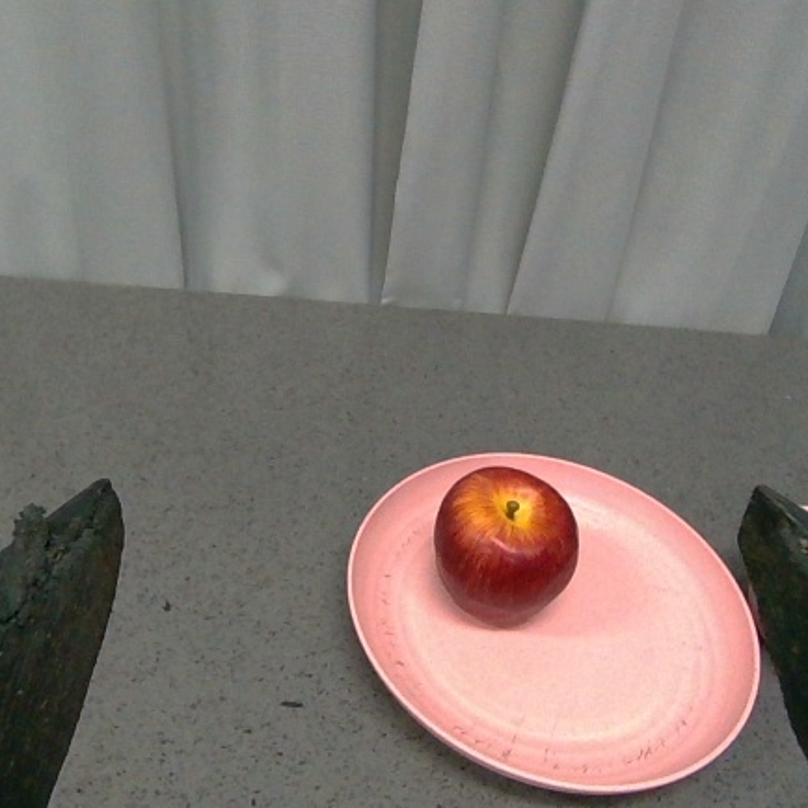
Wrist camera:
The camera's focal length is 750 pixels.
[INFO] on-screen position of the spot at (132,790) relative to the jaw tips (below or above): Below.
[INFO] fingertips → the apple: 30 centimeters.
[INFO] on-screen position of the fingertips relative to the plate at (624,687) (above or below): Above.
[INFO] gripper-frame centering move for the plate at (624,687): 13 centimeters right, 28 centimeters down.
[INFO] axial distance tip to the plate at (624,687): 18 centimeters.
